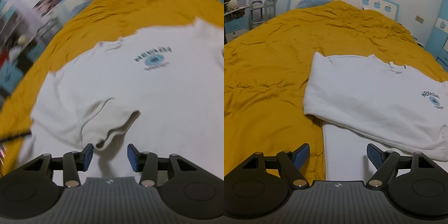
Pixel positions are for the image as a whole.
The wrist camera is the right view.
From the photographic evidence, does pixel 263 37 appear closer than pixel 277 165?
No

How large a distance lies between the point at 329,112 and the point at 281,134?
3.32 inches

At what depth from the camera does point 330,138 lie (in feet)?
0.608

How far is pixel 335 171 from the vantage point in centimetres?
14.9

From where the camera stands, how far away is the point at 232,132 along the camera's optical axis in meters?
0.162

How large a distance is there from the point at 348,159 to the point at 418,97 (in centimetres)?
30.2

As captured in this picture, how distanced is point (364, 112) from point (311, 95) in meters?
0.097

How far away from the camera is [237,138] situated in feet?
0.512

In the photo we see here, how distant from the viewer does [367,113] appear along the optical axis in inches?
8.38

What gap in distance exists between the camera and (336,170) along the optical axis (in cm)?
15.0

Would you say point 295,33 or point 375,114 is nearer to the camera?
point 375,114

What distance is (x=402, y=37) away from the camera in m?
1.080

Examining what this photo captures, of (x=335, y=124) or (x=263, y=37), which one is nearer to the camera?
(x=335, y=124)

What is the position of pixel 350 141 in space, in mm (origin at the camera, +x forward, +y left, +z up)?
(188, -21, -44)

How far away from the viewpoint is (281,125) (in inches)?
7.60

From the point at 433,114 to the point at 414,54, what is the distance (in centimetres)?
57.3

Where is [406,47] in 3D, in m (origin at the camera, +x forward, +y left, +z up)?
(0.715, -0.488, 0.455)
